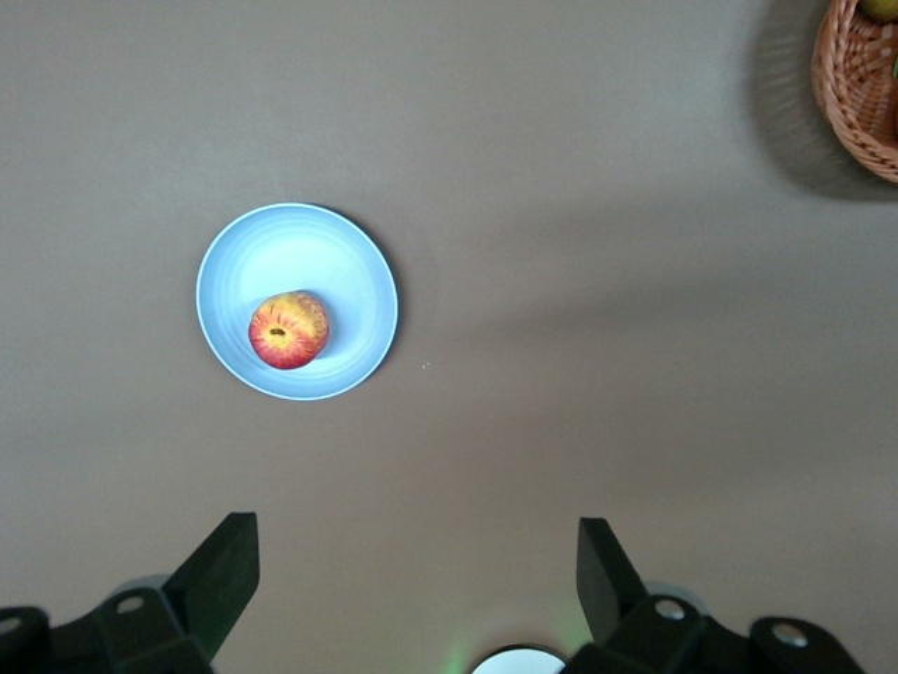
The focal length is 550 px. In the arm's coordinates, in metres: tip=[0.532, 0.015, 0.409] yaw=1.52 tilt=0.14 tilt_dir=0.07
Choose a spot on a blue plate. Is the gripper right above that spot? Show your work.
Blue plate: at (282, 246)
Spot straight below the gripper: (436, 312)
Gap right in the picture ≈ -0.153 m
Gap up in the picture ≈ 0.071 m
Picture right, in the arm's axes = (cos(yaw), sin(yaw)) = (cos(1.52), sin(1.52)) = (0.051, 0.999)
Picture up, in the arm's axes = (-sin(yaw), cos(yaw)) = (-0.999, 0.051)
Move = gap right * picture right + gap up * picture up = -0.153 * (0.051, 0.999) + 0.071 * (-0.999, 0.051) = (-0.079, -0.149) m
Target = tip + move = (0.532, 0.015) + (-0.079, -0.149) = (0.453, -0.134) m
Length of the move = sqrt((-0.079)^2 + (-0.149)^2) = 0.169 m
Lined up (within 0.02 m)? 0.169 >= 0.02, so no
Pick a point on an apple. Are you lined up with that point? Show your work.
Apple: at (288, 326)
Spot straight below the gripper: (436, 312)
Gap right in the picture ≈ -0.137 m
Gap up in the picture ≈ 0.000 m
Picture right, in the arm's axes = (cos(yaw), sin(yaw)) = (cos(1.52), sin(1.52)) = (0.051, 0.999)
Picture up, in the arm's axes = (-sin(yaw), cos(yaw)) = (-0.999, 0.051)
Move = gap right * picture right + gap up * picture up = -0.137 * (0.051, 0.999) + 0.000 * (-0.999, 0.051) = (-0.007, -0.137) m
Target = tip + move = (0.532, 0.015) + (-0.007, -0.137) = (0.525, -0.122) m
Length of the move = sqrt((-0.007)^2 + (-0.137)^2) = 0.137 m
Lined up (within 0.02 m)? 0.137 >= 0.02, so no
